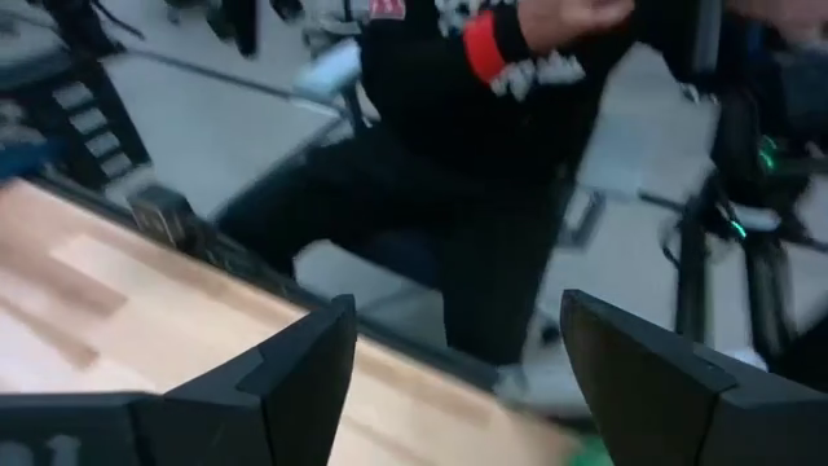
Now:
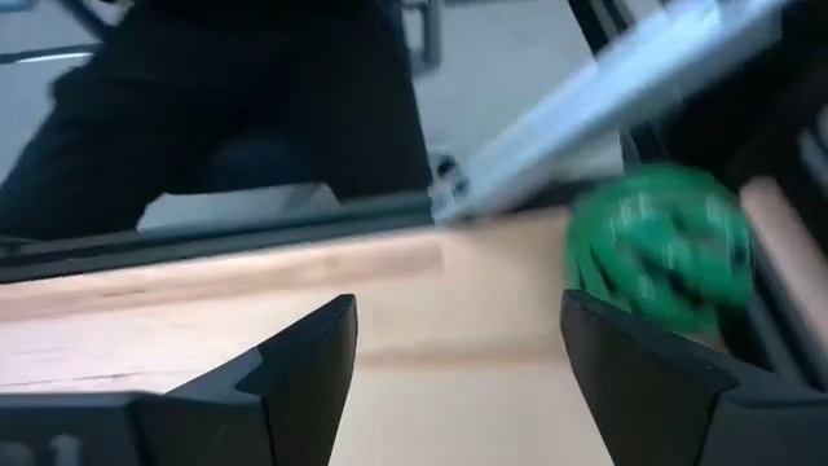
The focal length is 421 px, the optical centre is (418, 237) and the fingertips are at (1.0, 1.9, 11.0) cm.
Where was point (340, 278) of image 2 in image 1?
[419, 394]
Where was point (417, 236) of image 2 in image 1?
[480, 397]
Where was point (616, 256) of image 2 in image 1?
out of view
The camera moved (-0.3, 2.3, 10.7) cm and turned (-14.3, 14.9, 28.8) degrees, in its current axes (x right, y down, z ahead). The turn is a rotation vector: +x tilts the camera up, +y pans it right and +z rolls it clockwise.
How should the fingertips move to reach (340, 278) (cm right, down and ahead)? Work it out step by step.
In image 1: (419, 394)
Lens distortion: small, but the shift is too small to rely on once the turn is undone
Depth by eye ~ 19.4 cm
Right of the camera = (x - centre x) * depth / focal length = (340 - 418) * 19.4 / 421 = -3.6 cm
Down from the camera = (y - centre y) * depth / focal length = (278 - 237) * 19.4 / 421 = 1.9 cm
Offset = (right, down, depth) - fingertips = (-3.6, 1.9, 19.4) - (1.0, 1.9, 11.0) = (-4.6, 0.0, 8.4) cm
Is that point where the fingertips would close? no
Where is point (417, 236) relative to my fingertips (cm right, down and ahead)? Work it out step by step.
In image 1: (480, 397)
Lens distortion: small
Without the rotation = (480, 397) rotated by (14.3, -14.9, -28.8) degrees = (413, 267)
Disparity in y = 267 - 236 = 31 px
Pixels from centre = 267 - 237 = 30 px
Depth = (focal length * move down - pixels from centre * move ahead) / disparity = (421 * 2.3 - 30 * 10.7) / 31 = (968.3 - 321) / 31 = 647.3 / 31 = 20.9 cm
Right of the camera = (x - centre x) * depth / focal length = (417 - 418) * 20.9 / 421 = 0.0 cm
Down from the camera = (y - centre y) * depth / focal length = (236 - 237) * 20.9 / 421 = 0.0 cm
Offset = (right, down, depth) - fingertips = (0.0, 0.0, 20.9) - (1.0, 1.9, 11.0) = (-1.0, -1.9, 9.9) cm
Is that point where the fingertips would close? no
